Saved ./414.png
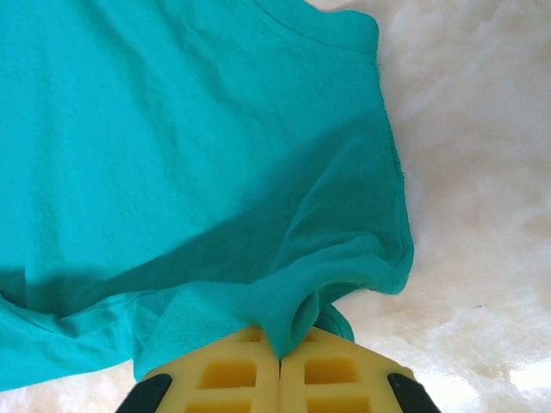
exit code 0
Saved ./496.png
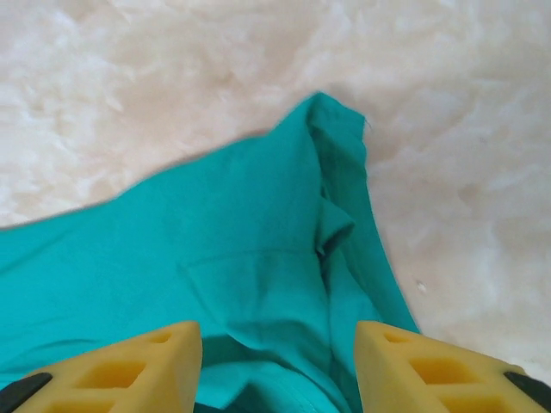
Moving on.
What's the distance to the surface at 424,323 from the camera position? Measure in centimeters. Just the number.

18.0

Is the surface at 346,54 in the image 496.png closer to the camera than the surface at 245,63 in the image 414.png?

No

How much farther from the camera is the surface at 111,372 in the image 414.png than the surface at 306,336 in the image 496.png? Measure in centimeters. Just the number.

5.3

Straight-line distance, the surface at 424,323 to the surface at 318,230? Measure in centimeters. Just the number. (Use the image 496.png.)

7.6

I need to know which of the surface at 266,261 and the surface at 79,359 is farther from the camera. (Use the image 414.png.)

surface at 79,359

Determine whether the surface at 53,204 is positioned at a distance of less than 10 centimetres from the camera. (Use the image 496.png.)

No

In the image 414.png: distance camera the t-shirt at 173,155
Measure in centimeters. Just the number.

20.0

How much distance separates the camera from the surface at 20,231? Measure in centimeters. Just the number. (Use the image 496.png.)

23.6

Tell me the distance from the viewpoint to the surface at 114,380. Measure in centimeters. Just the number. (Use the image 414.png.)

22.4

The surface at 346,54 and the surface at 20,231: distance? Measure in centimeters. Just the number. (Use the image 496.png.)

25.4

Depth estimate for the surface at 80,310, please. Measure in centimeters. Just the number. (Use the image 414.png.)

22.9

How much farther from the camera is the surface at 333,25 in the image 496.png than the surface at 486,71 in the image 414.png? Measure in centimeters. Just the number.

7.7

